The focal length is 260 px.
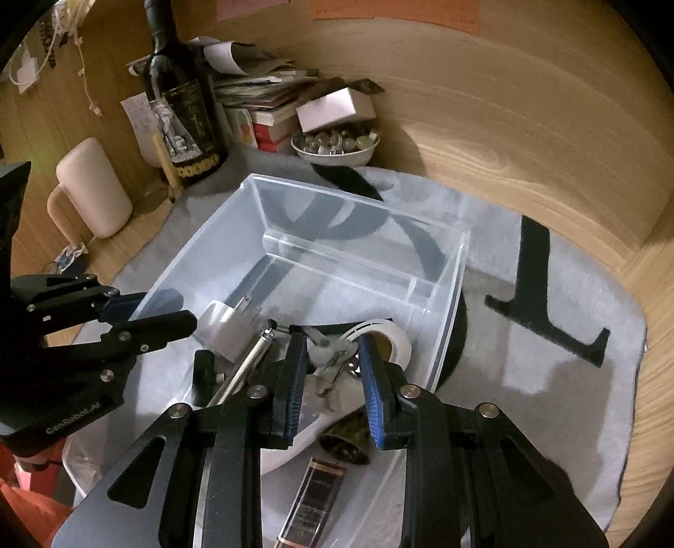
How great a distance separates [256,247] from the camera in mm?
217

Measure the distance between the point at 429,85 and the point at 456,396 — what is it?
0.315 meters

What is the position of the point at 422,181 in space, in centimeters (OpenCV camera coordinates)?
(10.9, -11.5, 27.6)

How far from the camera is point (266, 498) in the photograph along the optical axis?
12.0cm

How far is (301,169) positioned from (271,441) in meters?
0.272

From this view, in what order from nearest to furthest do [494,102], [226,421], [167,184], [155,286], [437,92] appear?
[226,421] → [155,286] → [494,102] → [437,92] → [167,184]

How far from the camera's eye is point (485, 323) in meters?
0.183

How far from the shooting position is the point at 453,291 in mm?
122

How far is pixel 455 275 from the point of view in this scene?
12.7 cm

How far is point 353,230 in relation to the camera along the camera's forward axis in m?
0.183

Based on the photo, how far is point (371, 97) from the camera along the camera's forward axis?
0.883 ft

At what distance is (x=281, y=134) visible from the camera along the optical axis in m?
0.276

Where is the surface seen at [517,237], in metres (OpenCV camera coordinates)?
(0.203, -0.046, 0.227)

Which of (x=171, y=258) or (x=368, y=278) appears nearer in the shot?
(x=368, y=278)

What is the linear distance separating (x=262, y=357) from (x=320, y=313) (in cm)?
5.5

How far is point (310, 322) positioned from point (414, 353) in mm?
80

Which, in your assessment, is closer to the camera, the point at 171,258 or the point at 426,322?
the point at 426,322
